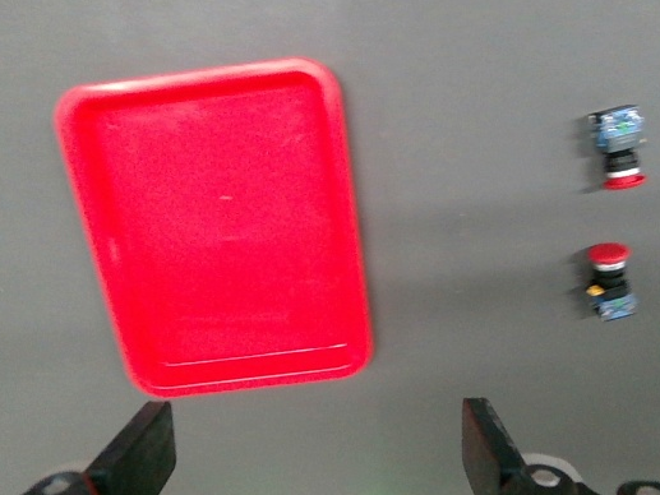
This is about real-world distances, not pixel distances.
### Please give distance of pixel (27, 421) from pixel (469, 61). Tell me briefly.
approx 64 centimeters

### Give an estimate of the distance between pixel (45, 147) and pixel (151, 331). Tell me briefly.
Roughly 22 centimeters.

### Length of the straight line joining pixel (451, 209) and pixel (555, 158)? Tell me briefly.
They're about 12 centimeters apart.

### What depth does the camera see pixel (421, 82) at? Tell me briefly.
The depth is 47 centimeters.

### Which one is more distant from the lens: pixel (27, 421) or pixel (469, 61)? Tell me briefly.
pixel (27, 421)

### Give me the range from the camera to pixel (451, 209). Tell me briefly.
I'd say 51 centimeters.

### What's the depth of pixel (555, 158) in this frame? Tell me briefly.
The depth is 49 centimeters.

### What distance separates pixel (151, 331) from the camera? Tell me briefly.
I'd estimate 56 centimeters.

